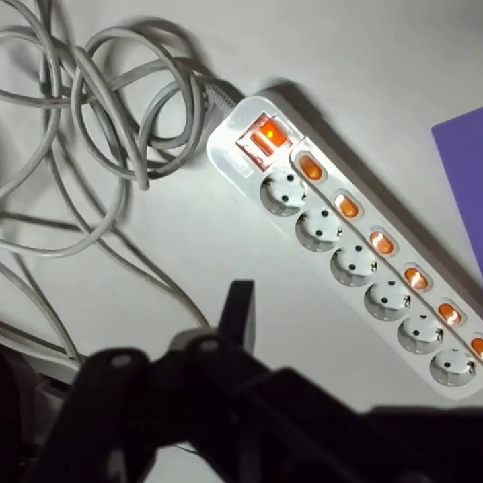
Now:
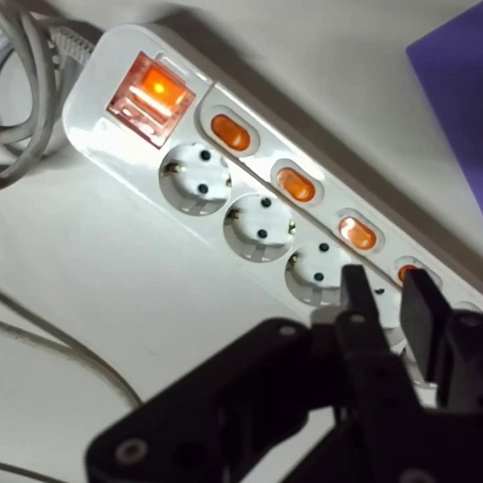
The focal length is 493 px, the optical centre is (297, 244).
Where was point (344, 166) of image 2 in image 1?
[380, 196]
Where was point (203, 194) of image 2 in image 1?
[284, 201]
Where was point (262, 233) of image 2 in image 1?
[319, 232]
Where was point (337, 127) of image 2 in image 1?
[379, 170]
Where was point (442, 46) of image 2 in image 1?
[456, 129]
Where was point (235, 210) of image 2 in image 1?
[304, 215]
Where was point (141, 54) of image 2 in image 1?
[263, 114]
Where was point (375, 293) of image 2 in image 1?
[388, 284]
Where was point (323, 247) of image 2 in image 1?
[357, 248]
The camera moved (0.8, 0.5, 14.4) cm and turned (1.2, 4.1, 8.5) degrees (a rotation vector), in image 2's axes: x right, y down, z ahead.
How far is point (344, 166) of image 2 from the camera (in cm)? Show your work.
Same point in image 1: (380, 196)
Lens distortion: small
Corrected for the turn = (380, 196) rotated by (-1.2, -4.1, -8.5) degrees = (337, 198)
Parallax in y = 198 - 166 = 32 px
Pixels from centre = 198 - 244 = -46 px
Depth = (focal length × move down - pixels from centre × move ahead) / parallax = (493 × 0.5 - (-46) × 14.4) / 32 = (246.5 - (-662.4)) / 32 = 908.9 / 32 = 28.4 cm
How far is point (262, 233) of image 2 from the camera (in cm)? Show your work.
Same point in image 1: (319, 232)
Lens distortion: small
Corrected for the turn = (319, 232) rotated by (-1.2, -4.1, -8.5) degrees = (283, 242)
Parallax in x = 283 - 262 = 21 px
Pixels from centre = 283 - 297 = -14 px
Depth = (focal length × move right - pixels from centre × move ahead) / parallax = (493 × 0.8 - (-14) × 14.4) / 21 = (394.4 - (-201.6)) / 21 = 596 / 21 = 28.4 cm
